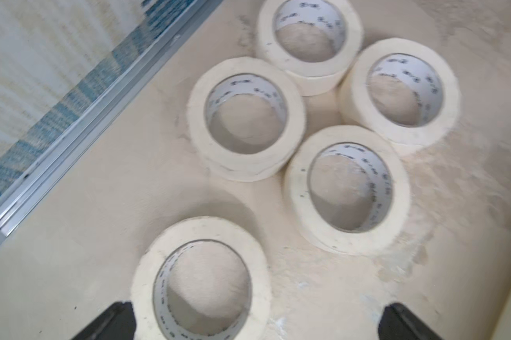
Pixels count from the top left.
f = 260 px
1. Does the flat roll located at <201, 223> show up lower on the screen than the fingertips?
No.
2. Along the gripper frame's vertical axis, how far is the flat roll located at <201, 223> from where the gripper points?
You'd move 2.1 inches down.
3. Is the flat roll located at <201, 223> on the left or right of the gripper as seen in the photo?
Left, that's it.
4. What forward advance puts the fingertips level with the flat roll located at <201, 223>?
Roughly 4.7 inches.
